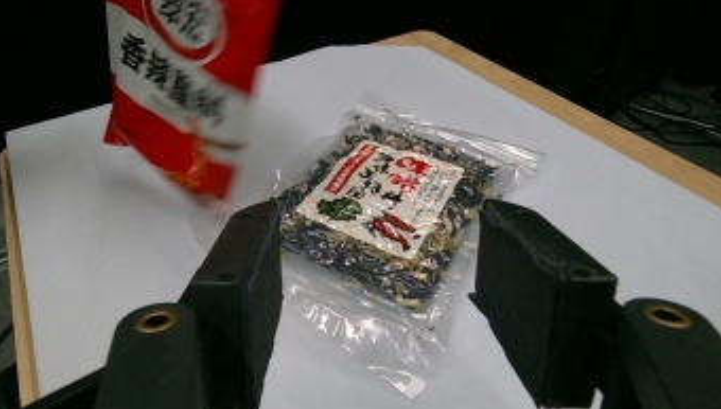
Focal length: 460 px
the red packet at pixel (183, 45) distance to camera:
313 millimetres
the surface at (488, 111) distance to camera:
507 millimetres
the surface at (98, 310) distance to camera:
309 millimetres
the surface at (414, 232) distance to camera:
349 millimetres
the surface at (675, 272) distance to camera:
344 millimetres
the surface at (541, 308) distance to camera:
75 millimetres
